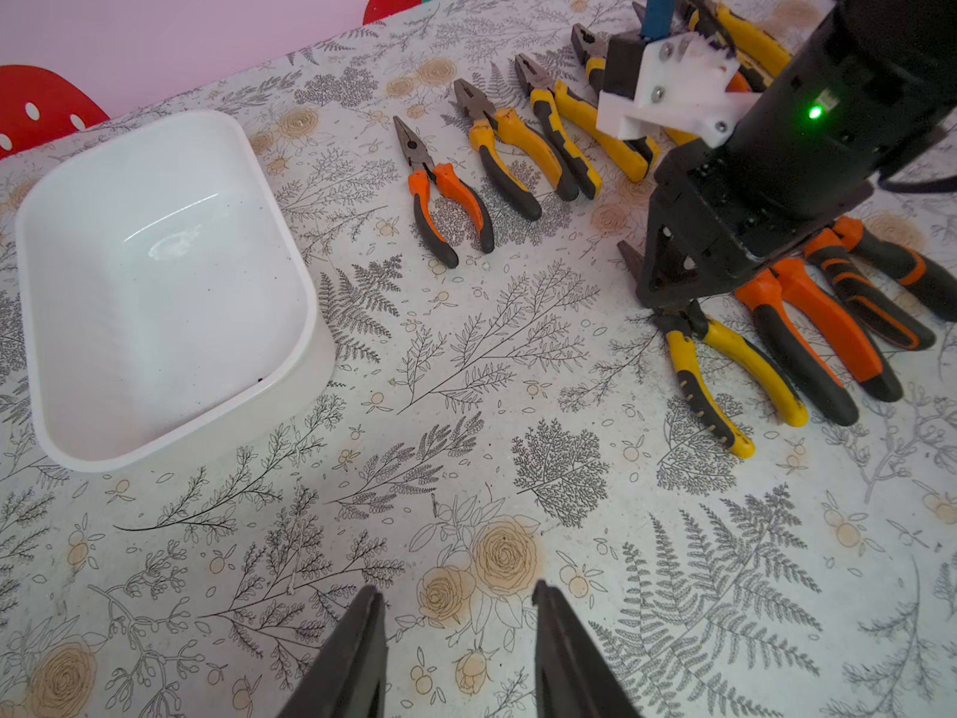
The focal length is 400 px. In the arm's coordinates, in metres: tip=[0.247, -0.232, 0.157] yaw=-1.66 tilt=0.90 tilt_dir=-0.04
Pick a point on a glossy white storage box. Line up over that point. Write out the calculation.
Glossy white storage box: pixel (179, 340)
Where the gripper would land: (486, 583)
Error right in the image ≈ -0.220 m
Error up in the image ≈ 0.149 m
Image right, in the arm's axes = (cos(yaw), sin(yaw)) = (cos(-1.66), sin(-1.66)) = (-0.089, -0.996)
Image up, in the arm's axes = (-sin(yaw), cos(yaw)) = (0.996, -0.089)
Move = error right * image right + error up * image up = -0.220 * (-0.089, -0.996) + 0.149 * (0.996, -0.089) = (0.168, 0.206) m
New position = tip + move = (0.247, -0.232) + (0.168, 0.206) = (0.415, -0.026) m
Length of the move = sqrt(0.168^2 + 0.206^2) = 0.266 m
Lined up already (within 0.02 m)? 0.266 >= 0.02, so no
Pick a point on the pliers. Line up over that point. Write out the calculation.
Pliers: pixel (426, 170)
Where the gripper would land: (486, 583)
Error right in the image ≈ -0.043 m
Error up in the image ≈ 0.280 m
Image right, in the arm's axes = (cos(yaw), sin(yaw)) = (cos(-1.66), sin(-1.66)) = (-0.089, -0.996)
Image up, in the arm's axes = (-sin(yaw), cos(yaw)) = (0.996, -0.089)
Move = error right * image right + error up * image up = -0.043 * (-0.089, -0.996) + 0.280 * (0.996, -0.089) = (0.283, 0.018) m
New position = tip + move = (0.247, -0.232) + (0.283, 0.018) = (0.530, -0.214) m
Length of the move = sqrt(0.283^2 + 0.018^2) = 0.284 m
Lined up already (within 0.02 m)? 0.284 >= 0.02, so no
